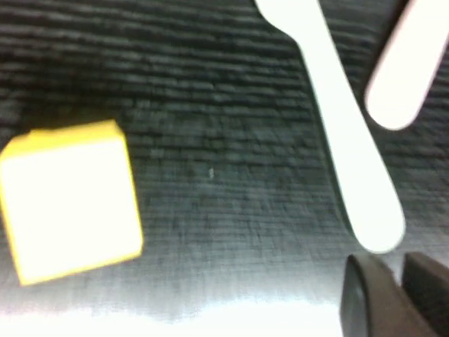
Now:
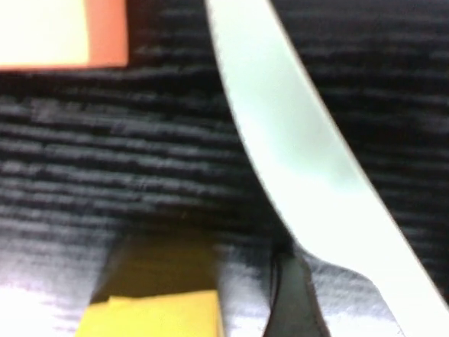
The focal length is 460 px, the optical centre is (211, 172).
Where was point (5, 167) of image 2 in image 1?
out of view
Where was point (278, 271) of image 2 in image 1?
on the gripper
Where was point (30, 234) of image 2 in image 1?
out of view
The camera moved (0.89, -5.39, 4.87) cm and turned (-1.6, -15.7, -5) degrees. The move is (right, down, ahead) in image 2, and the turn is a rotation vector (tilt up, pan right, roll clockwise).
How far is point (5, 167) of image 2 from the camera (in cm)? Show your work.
Match in image 1: out of view, so can't triangulate
Depth by eye ~ 12.8 cm
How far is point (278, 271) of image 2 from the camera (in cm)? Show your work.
Match in image 1: it moves with the camera, so can't triangulate
Depth by eye ~ 10.1 cm
